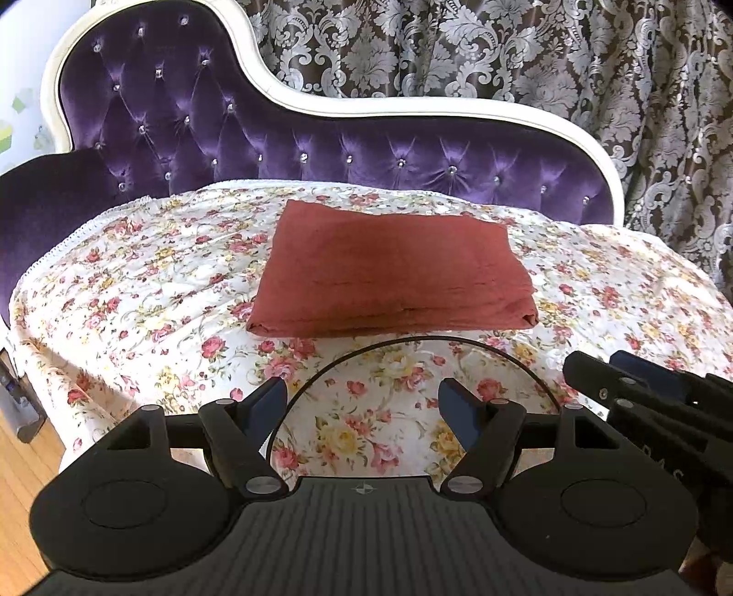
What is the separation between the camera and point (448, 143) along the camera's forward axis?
1.823 feet

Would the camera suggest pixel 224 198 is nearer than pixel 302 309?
No

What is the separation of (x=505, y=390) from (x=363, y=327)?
0.452 feet

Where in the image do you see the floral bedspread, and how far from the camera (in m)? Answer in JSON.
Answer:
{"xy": [138, 284], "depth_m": 0.351}

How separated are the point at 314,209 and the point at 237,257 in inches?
4.71

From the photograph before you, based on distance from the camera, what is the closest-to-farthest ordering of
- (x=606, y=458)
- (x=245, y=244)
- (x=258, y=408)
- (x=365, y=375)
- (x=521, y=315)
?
1. (x=606, y=458)
2. (x=258, y=408)
3. (x=365, y=375)
4. (x=521, y=315)
5. (x=245, y=244)

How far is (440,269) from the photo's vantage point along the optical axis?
0.346 metres

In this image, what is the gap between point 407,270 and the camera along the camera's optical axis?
1.125ft

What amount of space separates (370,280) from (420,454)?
0.167 m

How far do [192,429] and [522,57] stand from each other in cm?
77.1

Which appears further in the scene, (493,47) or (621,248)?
(621,248)

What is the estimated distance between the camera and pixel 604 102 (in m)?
0.490

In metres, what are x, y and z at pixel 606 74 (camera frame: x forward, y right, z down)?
(0.461, 0.524, -0.497)

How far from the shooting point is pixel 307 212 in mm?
435

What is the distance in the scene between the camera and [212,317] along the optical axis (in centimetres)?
31.8

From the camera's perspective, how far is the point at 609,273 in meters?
0.422

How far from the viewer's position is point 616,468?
0.054 metres

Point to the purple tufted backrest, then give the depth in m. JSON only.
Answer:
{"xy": [321, 151], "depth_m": 0.611}

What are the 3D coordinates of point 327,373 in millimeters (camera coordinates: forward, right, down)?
(278, -29, 57)

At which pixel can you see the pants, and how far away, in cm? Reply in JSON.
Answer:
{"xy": [392, 271], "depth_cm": 34.2}
